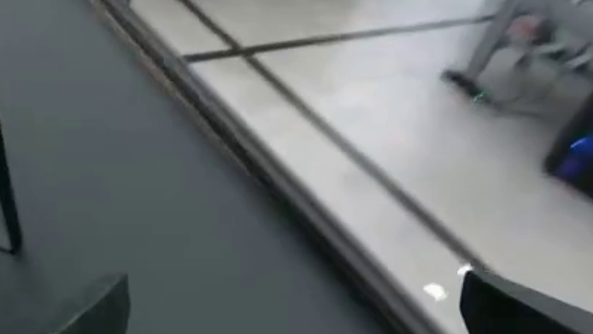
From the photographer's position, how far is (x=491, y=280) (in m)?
0.100

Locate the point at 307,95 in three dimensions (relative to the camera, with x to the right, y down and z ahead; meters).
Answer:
(0.042, -0.312, 2.158)

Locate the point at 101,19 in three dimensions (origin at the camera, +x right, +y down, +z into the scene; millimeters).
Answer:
(-221, -165, 530)

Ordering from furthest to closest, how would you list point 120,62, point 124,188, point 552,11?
point 552,11 → point 120,62 → point 124,188

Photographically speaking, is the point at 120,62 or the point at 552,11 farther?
the point at 552,11

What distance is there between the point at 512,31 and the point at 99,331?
2.929 metres

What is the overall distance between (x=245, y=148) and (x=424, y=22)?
9.990 ft

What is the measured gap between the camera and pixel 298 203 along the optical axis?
356mm

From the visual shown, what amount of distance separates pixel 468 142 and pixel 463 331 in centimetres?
102.8

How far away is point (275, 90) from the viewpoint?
2.129 metres

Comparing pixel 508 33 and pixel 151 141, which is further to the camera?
pixel 508 33

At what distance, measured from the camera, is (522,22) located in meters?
2.648

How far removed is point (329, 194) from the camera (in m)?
1.667

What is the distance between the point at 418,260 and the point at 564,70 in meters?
1.522

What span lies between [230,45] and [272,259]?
2.170 metres

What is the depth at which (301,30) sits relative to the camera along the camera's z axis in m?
2.691

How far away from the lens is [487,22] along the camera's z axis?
346.5 centimetres

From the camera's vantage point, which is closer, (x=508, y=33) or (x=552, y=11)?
(x=552, y=11)

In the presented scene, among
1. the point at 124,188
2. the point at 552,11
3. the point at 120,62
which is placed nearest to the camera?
the point at 124,188

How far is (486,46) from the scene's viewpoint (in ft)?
8.434

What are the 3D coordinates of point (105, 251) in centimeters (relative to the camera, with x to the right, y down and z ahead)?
(-12.5, 5.5, 29.7)

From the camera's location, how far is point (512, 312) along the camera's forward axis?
0.090 metres

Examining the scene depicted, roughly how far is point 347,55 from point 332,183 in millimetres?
1075
